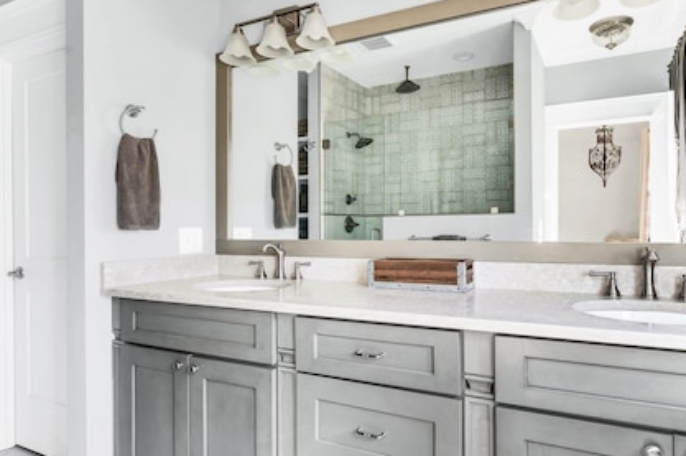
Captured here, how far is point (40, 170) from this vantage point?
2.50 m

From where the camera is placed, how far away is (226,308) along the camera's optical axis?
5.57ft

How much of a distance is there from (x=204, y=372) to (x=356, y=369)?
646 millimetres

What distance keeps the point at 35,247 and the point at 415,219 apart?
1.96 meters

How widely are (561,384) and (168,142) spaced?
6.64 feet

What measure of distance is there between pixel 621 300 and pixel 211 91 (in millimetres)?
2222

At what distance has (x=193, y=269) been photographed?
95.2 inches

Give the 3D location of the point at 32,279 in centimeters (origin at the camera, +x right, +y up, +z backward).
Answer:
(-158, -26, -255)

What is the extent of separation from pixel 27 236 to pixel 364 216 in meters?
1.77

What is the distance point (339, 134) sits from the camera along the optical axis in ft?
7.35

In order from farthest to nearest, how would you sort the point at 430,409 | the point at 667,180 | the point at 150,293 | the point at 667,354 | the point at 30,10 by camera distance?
the point at 30,10
the point at 150,293
the point at 667,180
the point at 430,409
the point at 667,354

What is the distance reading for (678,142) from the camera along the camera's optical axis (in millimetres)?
1506

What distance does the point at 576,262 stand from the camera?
5.38 feet

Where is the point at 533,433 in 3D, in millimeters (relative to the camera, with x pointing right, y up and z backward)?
(496, -531, -1125)

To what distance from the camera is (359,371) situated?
1401 mm

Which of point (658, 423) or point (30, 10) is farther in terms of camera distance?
point (30, 10)

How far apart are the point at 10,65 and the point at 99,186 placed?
1.15 metres

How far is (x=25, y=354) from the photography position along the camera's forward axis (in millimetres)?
2589

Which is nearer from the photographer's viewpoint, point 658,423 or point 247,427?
point 658,423

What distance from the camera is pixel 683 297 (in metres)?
1.42

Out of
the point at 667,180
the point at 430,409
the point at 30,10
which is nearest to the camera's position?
the point at 430,409

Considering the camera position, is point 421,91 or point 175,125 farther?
point 175,125

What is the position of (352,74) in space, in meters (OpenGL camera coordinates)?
(0.06, 0.74, -2.20)
